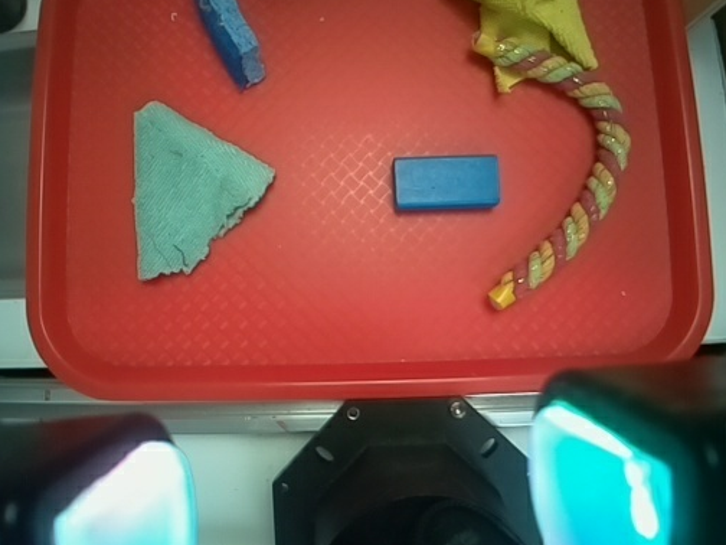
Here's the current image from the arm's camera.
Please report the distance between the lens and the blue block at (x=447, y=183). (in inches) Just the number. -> 10.9
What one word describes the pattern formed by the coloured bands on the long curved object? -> Spiral
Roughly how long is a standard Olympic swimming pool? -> 50 metres
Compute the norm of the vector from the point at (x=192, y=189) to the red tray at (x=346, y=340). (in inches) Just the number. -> 5.2
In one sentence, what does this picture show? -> A robot's wrist camera looks down at a red tray holding a blue rectangular block, a rough blue piece, a teal triangular piece, a yellow cloth and a twisted multicoloured rope-like object.
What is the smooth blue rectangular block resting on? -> The blue block is resting on the red tray.
